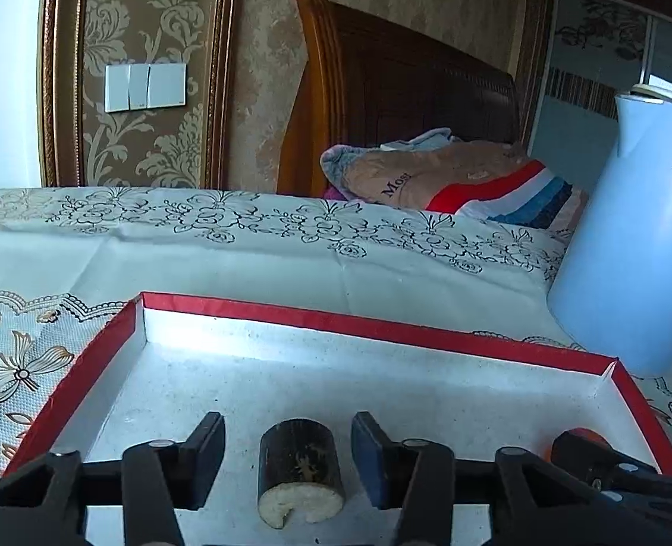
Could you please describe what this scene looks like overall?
A black gripper is reaching over a shallow white tray with a red rim, which holds a short dark cylindrical piece with a pale cut end and a partly hidden reddish object. The tray rests on a pale, floral-patterned tablecloth beside a light blue pitcher. Behind the table are a wooden headboard, some bedding and a patterned wall with light switches.
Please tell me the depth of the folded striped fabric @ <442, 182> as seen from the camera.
1061 mm
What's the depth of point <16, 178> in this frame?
634 mm
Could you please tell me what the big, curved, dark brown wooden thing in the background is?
It is the headboard of a bed.
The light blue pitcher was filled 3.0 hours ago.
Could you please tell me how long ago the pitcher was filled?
3.0 hours ago
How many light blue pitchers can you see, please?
Just one
